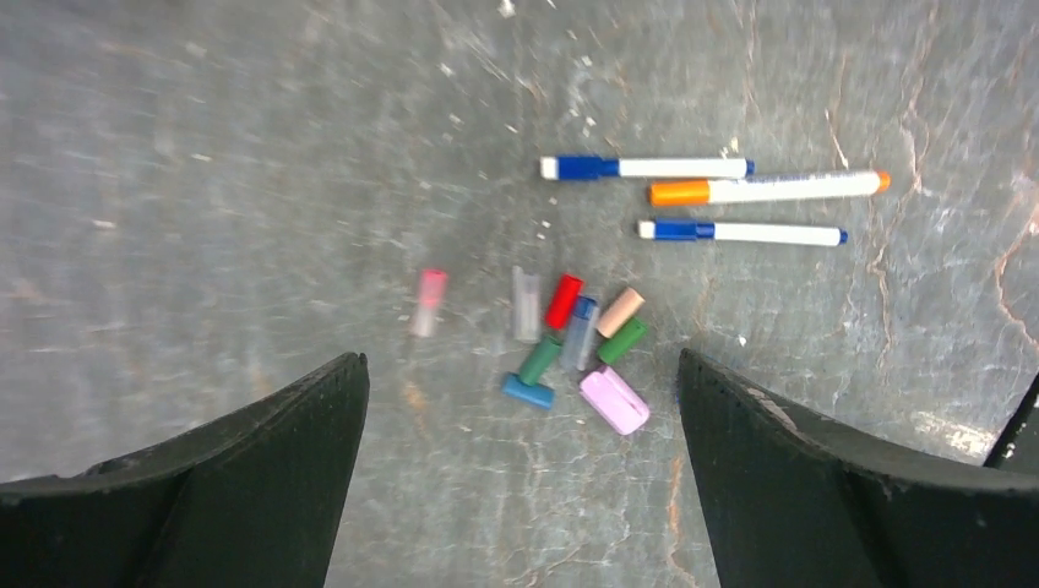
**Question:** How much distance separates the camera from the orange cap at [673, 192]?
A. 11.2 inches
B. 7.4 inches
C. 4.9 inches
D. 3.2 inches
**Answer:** A

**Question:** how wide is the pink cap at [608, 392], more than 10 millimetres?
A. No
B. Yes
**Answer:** B

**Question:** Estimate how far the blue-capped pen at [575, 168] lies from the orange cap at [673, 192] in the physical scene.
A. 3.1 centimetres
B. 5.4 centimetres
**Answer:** B

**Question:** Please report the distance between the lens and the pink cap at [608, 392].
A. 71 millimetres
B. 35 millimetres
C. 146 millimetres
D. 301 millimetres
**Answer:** D

